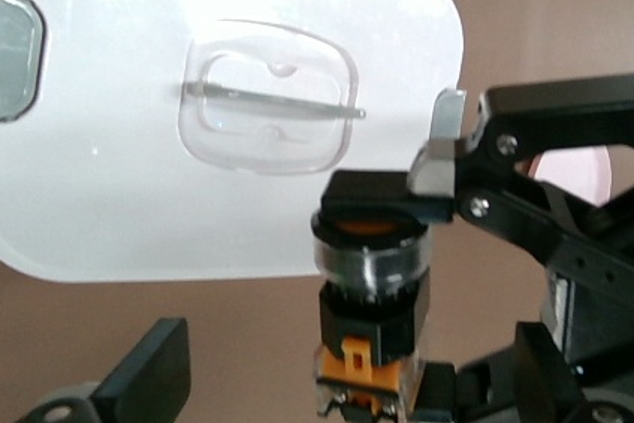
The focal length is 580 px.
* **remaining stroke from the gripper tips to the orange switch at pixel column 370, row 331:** 18 mm
